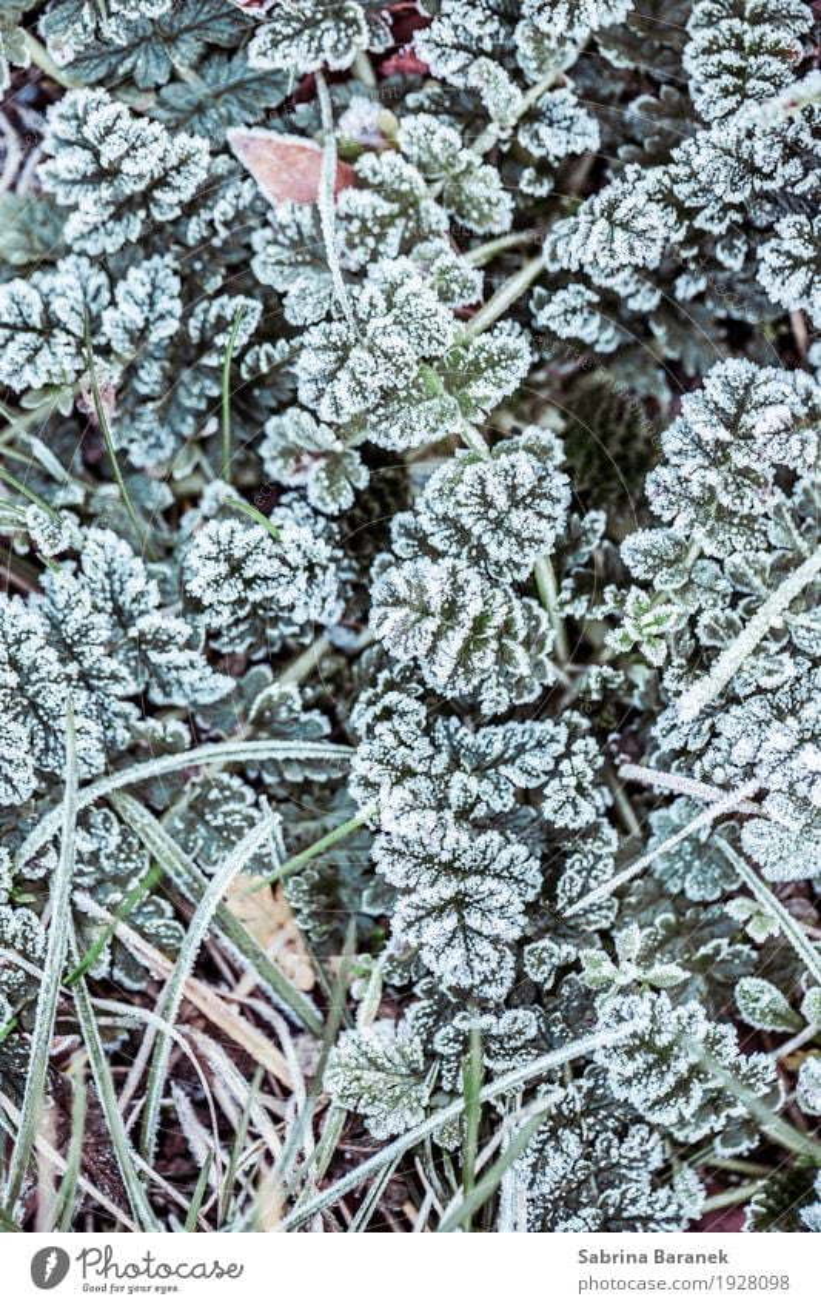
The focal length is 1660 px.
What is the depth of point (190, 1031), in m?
0.271
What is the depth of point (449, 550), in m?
0.265
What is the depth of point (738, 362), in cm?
26.9
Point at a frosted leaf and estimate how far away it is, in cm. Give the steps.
Location: (449, 763)
Opposite edges: (351, 768), (556, 757)
Apparent size = √((556 - 351)² + (768 - 757)²) = 205 px
True size ≈ 3.3 cm
Depth = focal length × true size / apparent size = 1660 × 3.3 / 205 = 26.7 cm
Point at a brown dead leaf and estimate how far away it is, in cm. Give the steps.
Location: (285, 165)
Opposite edges: (228, 140), (345, 188)
Apparent size = √((345 - 228)² + (188 - 140)²) = 126 px
True size ≈ 2.1 cm
Depth = focal length × true size / apparent size = 1660 × 2.1 / 126 = 27.7 cm
